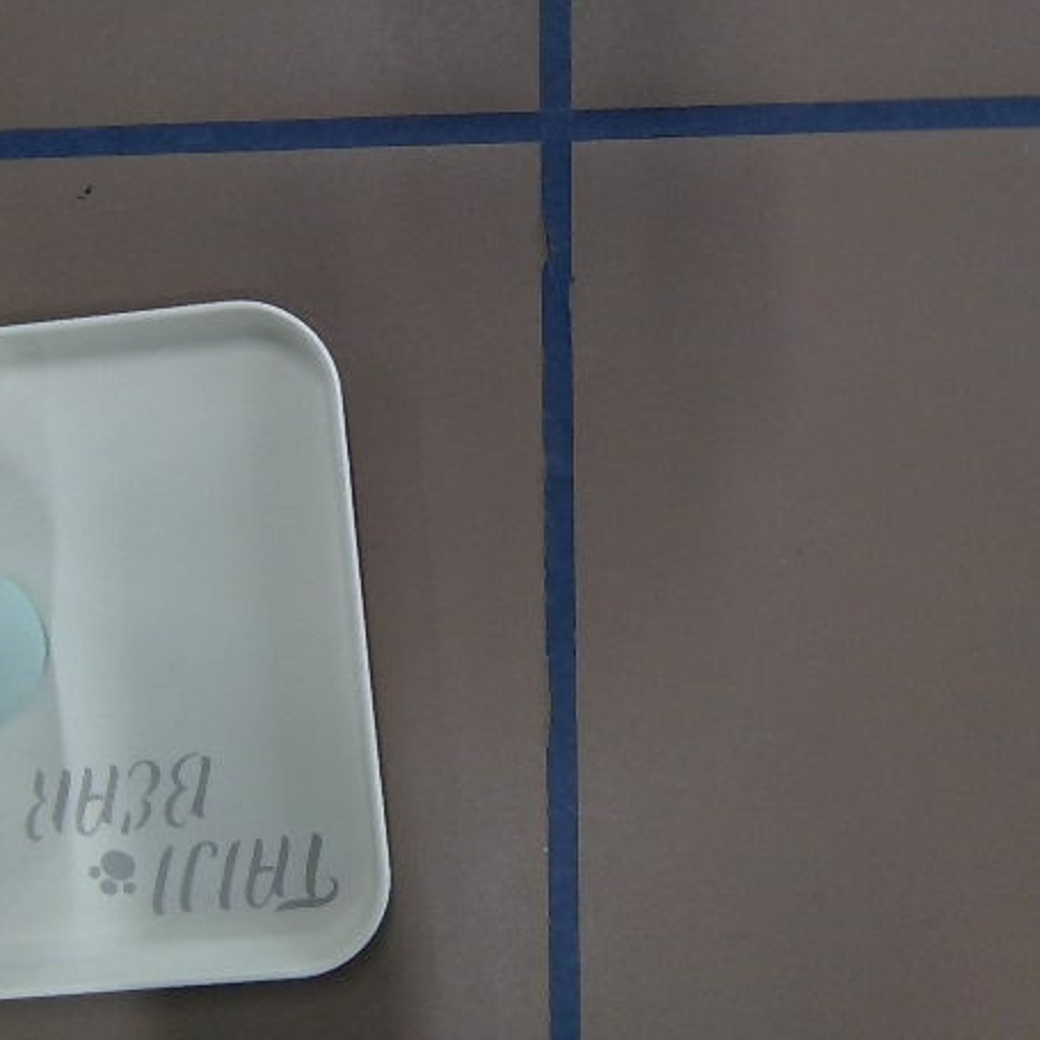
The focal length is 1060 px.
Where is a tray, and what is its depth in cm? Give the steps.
Position in the image: (216, 538)
Edge pixels: (5, 330), (54, 993)
Apparent size = sqrt((54 - 5)**2 + (993 - 330)**2) = 665 px
Physical size ~ 22.4 cm
Depth = focal length * physical size / apparent size = 1060 * 22.4 / 665 = 35.7 cm
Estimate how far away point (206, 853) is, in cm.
35.7
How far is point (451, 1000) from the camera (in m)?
0.355
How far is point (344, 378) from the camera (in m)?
0.353
